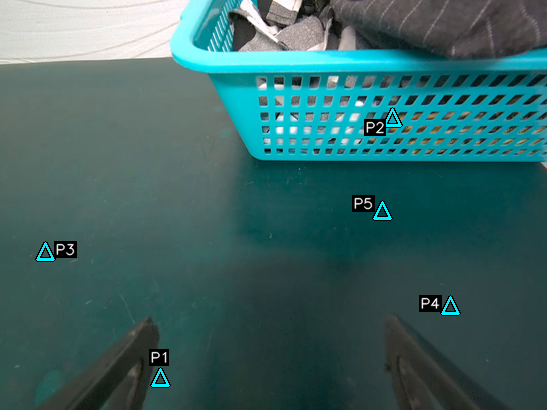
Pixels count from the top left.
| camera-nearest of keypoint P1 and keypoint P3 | Keypoint P1. |
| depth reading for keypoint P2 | 6.7 in. |
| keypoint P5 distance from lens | 7.8 in. |
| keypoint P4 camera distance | 6.3 in. |
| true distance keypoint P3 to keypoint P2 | 11.0 in. |
